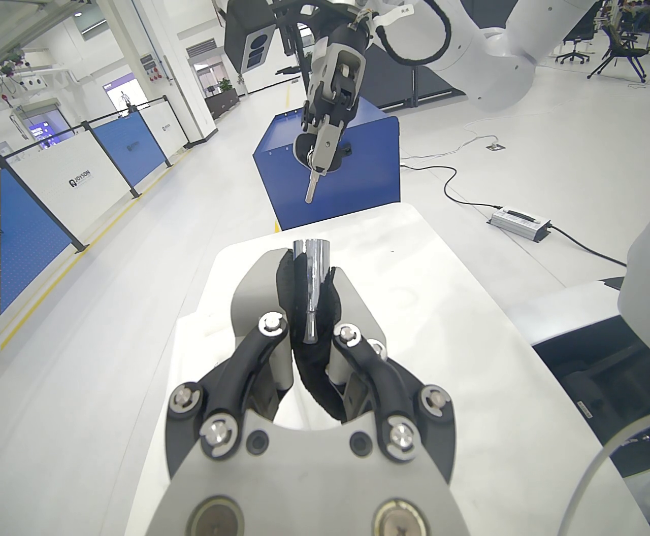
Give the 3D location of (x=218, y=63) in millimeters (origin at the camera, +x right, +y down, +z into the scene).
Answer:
(-2264, -5126, 5678)

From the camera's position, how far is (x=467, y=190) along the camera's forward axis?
1.74 m

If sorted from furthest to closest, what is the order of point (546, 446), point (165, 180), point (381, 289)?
1. point (165, 180)
2. point (381, 289)
3. point (546, 446)

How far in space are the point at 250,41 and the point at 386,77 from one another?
4.21m

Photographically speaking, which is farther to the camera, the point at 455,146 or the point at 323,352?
the point at 455,146

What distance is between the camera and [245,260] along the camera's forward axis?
68.8cm

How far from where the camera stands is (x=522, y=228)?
4.135 ft

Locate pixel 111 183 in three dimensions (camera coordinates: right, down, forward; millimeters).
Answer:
(-2915, -1298, 3405)

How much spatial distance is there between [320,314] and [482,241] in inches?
62.07

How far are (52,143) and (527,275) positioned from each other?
198.38 inches

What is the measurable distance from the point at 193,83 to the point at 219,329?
6698 mm

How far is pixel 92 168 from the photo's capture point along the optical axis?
3.12m

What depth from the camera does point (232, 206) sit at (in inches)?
99.04

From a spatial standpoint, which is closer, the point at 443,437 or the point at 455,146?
the point at 443,437

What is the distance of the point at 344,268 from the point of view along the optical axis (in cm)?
56.0

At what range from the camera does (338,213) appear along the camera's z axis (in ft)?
2.58

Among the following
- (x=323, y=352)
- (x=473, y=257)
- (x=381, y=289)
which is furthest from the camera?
(x=473, y=257)

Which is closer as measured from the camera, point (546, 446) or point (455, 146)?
point (546, 446)

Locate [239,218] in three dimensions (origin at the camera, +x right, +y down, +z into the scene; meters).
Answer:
(-0.673, -0.510, 2.282)

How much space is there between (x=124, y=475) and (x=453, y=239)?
1.95 metres

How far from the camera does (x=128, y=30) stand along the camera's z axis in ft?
13.05

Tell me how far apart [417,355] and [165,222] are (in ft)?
9.93

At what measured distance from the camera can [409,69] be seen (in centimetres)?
326.9
